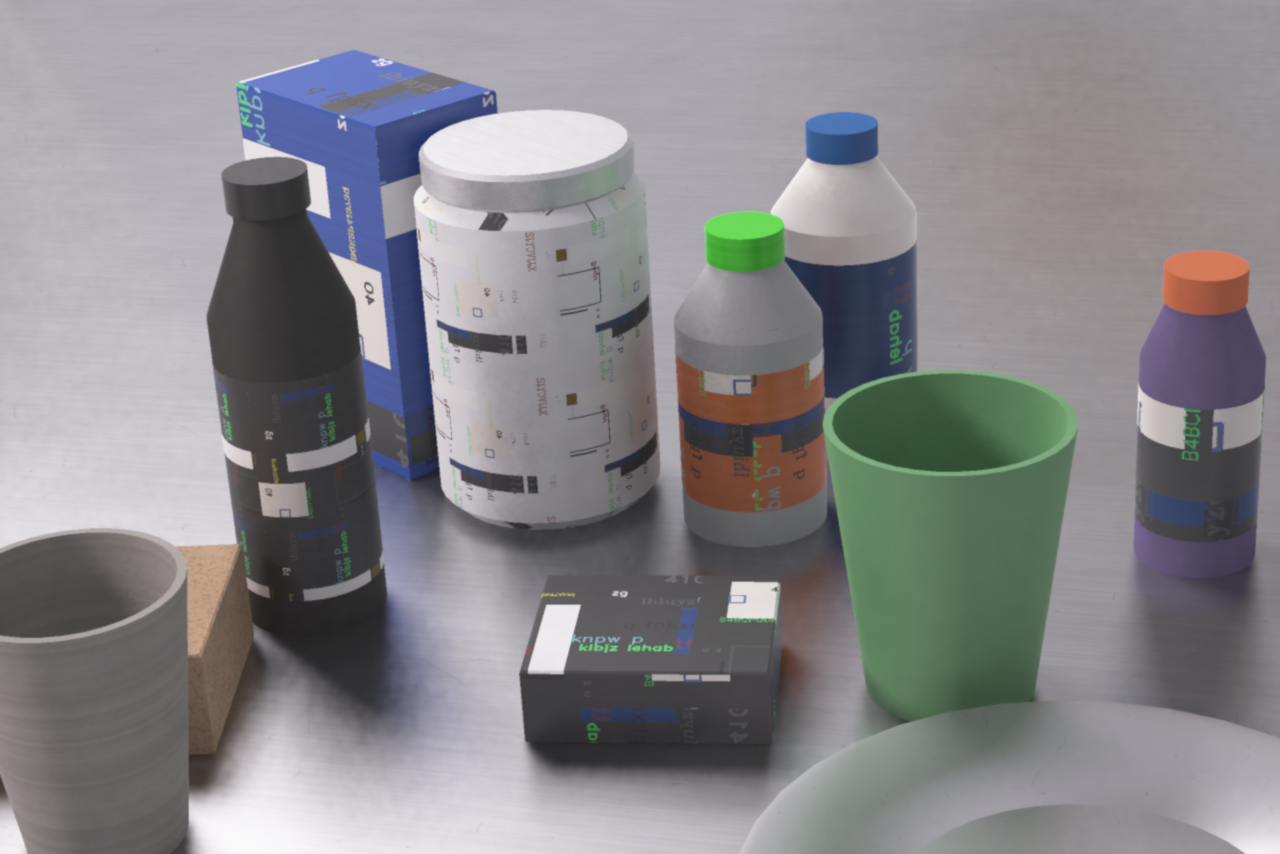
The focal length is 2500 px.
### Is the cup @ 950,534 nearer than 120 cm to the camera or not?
yes

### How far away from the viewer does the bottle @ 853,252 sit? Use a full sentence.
From where the picture was taken, the bottle @ 853,252 is about 102.4 cm away.

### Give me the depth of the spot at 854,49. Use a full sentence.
The spot at 854,49 lies at roughly 156.9 cm from the camera.

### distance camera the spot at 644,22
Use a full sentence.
The camera sees the spot at 644,22 at a depth of 165.2 cm.

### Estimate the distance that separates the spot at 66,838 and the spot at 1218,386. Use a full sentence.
The spot at 1218,386 lies at a distance from the spot at 66,838 of about 42.6 cm.

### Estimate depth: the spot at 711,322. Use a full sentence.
The estimated depth of the spot at 711,322 from the camera is 93.7 cm.

